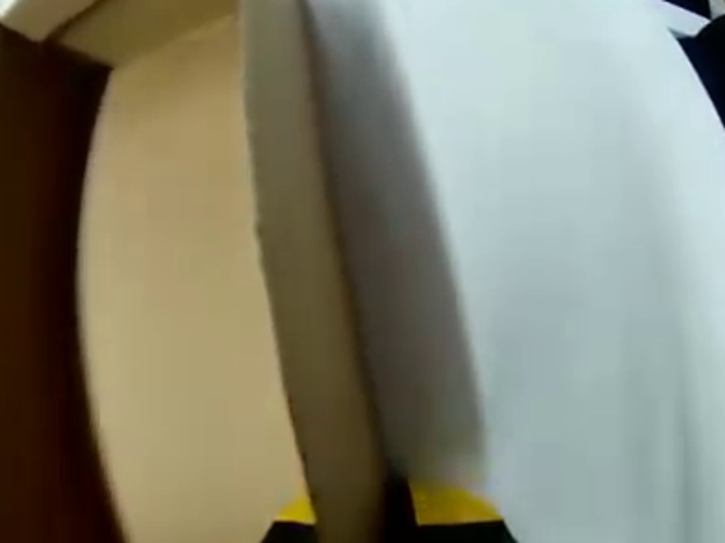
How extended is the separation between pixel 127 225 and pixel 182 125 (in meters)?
0.051

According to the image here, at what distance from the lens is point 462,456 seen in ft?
0.386

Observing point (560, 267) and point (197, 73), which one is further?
point (197, 73)

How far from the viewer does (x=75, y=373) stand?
14.1cm

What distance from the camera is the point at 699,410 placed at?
10.4 centimetres

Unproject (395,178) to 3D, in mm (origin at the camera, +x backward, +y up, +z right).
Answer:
(-142, 34, 12)

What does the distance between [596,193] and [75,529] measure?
268 millimetres

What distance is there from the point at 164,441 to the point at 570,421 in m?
0.152

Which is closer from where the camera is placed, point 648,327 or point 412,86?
point 648,327

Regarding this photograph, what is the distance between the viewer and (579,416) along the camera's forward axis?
0.114m

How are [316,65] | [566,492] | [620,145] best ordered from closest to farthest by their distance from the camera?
[566,492] → [620,145] → [316,65]

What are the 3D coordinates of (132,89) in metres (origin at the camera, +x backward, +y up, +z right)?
(-0.170, 0.102, -0.125)

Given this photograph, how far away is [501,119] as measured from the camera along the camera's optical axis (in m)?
0.141

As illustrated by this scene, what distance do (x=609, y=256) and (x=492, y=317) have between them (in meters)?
0.052

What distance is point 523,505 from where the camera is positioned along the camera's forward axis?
0.361 feet

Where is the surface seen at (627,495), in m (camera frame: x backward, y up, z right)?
(-0.103, -0.081, 0.100)

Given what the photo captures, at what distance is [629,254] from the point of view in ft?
0.401

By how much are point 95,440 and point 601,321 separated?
21.4 cm

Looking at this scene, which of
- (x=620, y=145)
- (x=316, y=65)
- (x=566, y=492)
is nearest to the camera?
(x=566, y=492)

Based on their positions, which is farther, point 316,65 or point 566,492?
point 316,65

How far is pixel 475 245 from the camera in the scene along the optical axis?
132mm

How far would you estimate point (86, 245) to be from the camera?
0.154m

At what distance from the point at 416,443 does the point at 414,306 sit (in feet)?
0.153
